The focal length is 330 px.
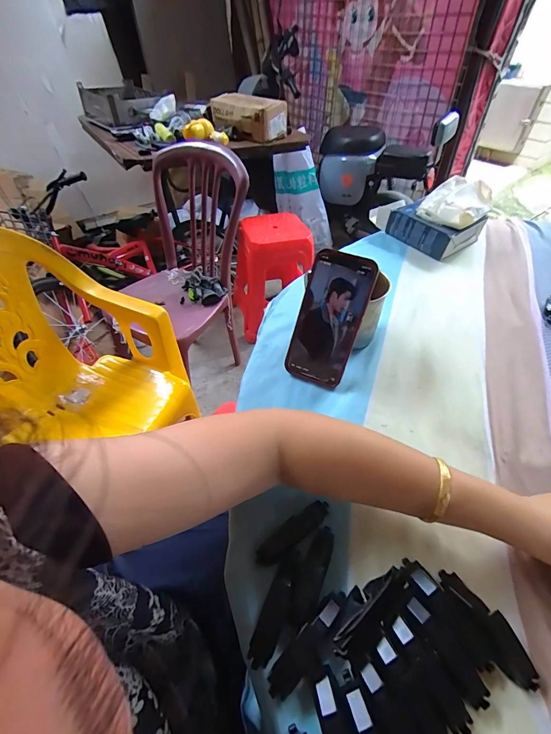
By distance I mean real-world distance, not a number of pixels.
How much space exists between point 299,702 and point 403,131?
293.0cm

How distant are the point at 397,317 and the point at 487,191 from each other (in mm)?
408

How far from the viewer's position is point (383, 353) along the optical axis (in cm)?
45.9

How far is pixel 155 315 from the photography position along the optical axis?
924mm

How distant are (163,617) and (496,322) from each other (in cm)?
56.6

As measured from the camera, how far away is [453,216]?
0.62 meters

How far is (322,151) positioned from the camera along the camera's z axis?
221.8 centimetres

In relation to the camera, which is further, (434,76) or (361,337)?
(434,76)

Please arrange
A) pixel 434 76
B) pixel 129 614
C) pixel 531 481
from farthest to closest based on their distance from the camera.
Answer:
pixel 434 76 > pixel 531 481 > pixel 129 614

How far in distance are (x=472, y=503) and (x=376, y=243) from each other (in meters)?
0.57

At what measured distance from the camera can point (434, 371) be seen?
0.44m

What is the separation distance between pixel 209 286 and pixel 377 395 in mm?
954

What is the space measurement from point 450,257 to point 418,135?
2.21 metres

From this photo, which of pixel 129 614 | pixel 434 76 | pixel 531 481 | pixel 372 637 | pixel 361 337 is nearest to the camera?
pixel 129 614

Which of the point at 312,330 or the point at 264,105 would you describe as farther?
the point at 264,105

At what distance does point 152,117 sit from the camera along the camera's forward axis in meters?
1.61

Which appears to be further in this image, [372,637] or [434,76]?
[434,76]

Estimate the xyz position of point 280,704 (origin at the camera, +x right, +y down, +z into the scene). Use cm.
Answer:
(0.4, 23.9, 23.3)

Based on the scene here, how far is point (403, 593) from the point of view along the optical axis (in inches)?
10.57

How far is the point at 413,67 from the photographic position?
2.04m

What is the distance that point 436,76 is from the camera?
200.9cm

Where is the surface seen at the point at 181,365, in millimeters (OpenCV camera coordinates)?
(-297, -4, 1042)

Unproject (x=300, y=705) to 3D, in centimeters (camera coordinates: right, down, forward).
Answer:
(1.8, 23.7, 23.0)
